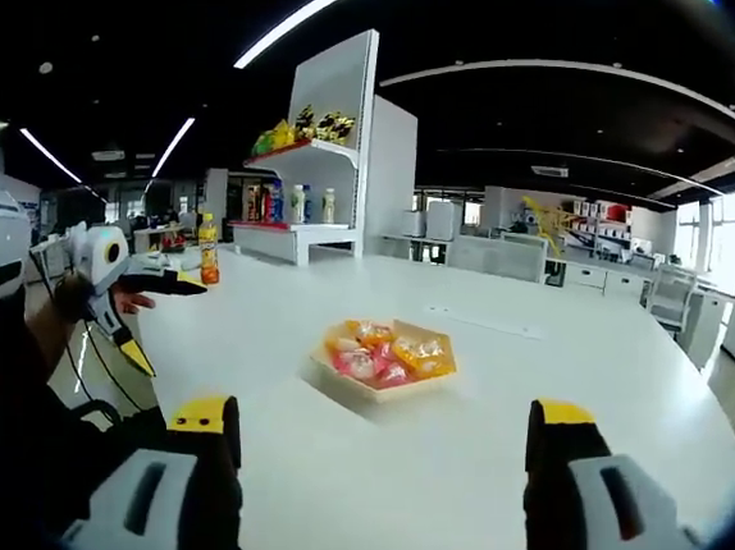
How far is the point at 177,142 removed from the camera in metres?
4.063

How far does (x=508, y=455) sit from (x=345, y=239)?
3.803 feet

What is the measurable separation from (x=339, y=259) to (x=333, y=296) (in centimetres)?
61.1

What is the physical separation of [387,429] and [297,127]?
3.958 feet

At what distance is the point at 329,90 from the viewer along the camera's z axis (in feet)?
4.249

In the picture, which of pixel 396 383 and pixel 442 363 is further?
pixel 442 363

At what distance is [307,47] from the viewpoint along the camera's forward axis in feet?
6.827

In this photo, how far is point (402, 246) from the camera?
11.762 feet

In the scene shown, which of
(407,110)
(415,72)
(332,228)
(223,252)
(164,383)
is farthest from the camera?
(407,110)

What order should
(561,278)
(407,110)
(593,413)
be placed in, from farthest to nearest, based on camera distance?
(407,110), (561,278), (593,413)

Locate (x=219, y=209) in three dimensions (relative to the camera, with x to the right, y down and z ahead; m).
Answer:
(-4.138, -1.814, 6.555)

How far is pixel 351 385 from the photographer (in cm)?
30.9

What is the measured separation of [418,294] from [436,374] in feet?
1.504

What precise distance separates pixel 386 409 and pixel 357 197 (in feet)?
3.685

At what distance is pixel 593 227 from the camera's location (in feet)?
18.130

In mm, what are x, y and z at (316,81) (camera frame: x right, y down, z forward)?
(-337, -1217, 1358)

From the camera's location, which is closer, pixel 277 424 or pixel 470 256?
pixel 277 424

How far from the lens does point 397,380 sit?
300 millimetres

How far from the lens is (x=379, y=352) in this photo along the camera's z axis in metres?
0.370

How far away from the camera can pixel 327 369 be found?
333mm

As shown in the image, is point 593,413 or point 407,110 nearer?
point 593,413

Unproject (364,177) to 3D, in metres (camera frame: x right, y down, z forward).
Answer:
(-0.019, -0.490, 1.290)

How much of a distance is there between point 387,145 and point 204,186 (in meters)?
5.840
